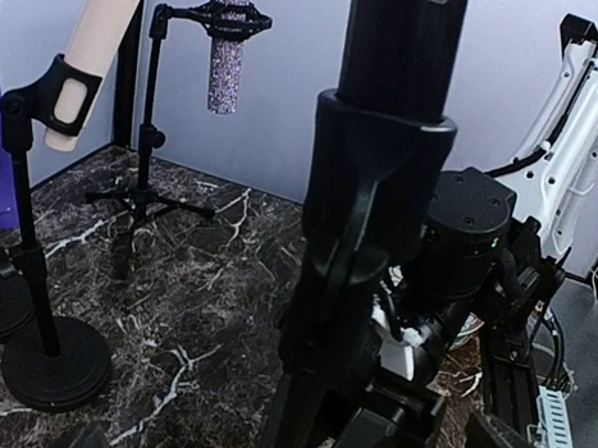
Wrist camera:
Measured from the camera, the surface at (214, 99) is 522 mm away.
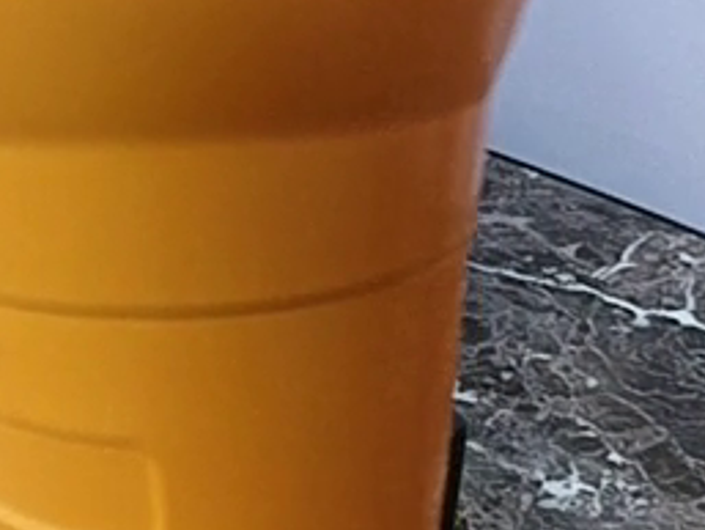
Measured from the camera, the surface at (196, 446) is 47 mm away.
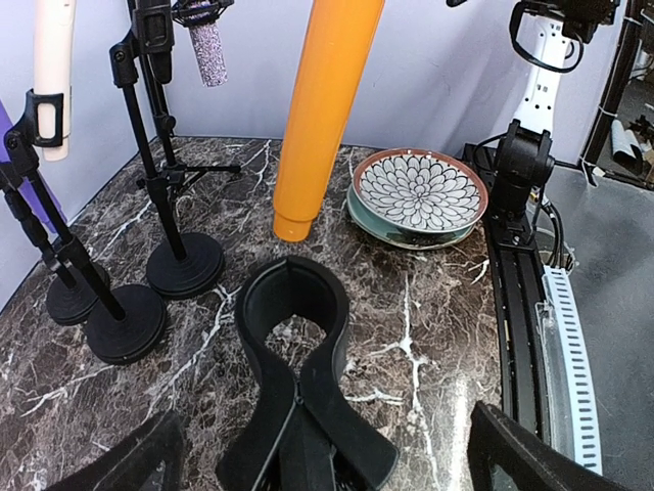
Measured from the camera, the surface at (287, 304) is 155 mm away.
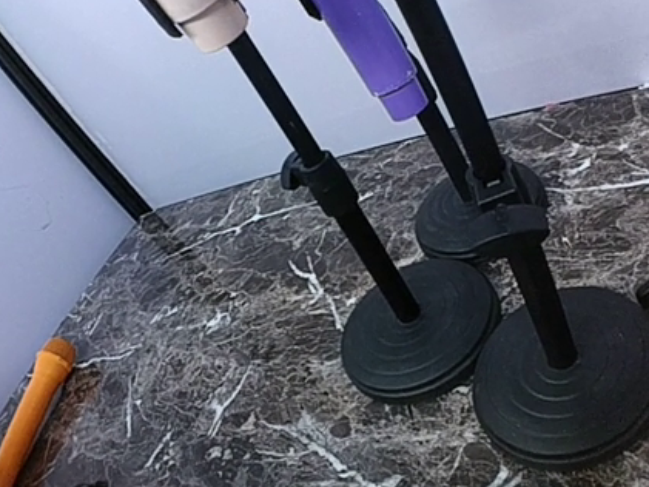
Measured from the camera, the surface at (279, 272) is 512 mm away.
